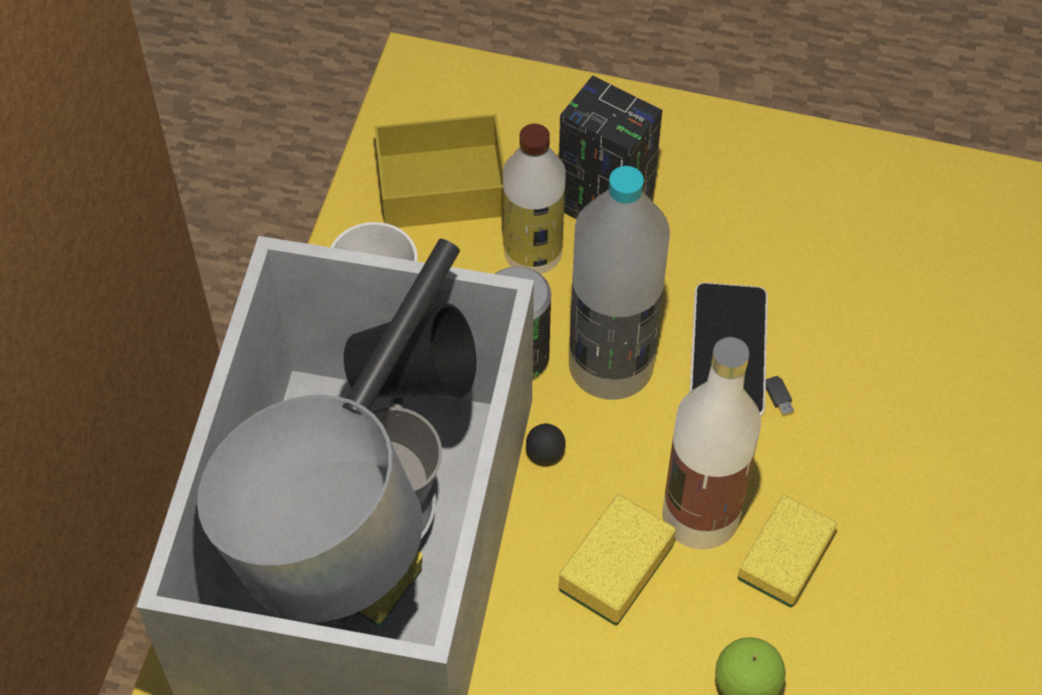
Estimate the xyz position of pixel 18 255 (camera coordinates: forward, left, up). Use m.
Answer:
(2.076, 0.563, 0.103)

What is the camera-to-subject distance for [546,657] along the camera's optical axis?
5.683 feet

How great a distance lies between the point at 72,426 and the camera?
2.354m

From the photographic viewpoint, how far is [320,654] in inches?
60.28

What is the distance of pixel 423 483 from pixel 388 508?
18.2 cm

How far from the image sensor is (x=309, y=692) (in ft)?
5.286

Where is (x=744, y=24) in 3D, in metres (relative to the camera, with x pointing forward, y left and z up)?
(3.376, -0.407, 0.588)

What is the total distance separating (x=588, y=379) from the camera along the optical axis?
6.106 feet

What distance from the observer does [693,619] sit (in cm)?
175.3

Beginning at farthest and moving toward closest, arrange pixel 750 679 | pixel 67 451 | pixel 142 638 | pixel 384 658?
pixel 142 638 → pixel 67 451 → pixel 750 679 → pixel 384 658

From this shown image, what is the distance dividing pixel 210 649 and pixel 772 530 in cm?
54.9

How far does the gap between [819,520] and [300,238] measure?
1538mm

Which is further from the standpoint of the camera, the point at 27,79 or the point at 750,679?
the point at 27,79

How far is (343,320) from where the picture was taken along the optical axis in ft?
5.874

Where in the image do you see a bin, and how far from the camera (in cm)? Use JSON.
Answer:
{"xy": [440, 170], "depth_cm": 203.0}

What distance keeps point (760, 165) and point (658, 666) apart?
0.602 m

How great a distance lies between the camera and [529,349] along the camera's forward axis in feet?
5.771
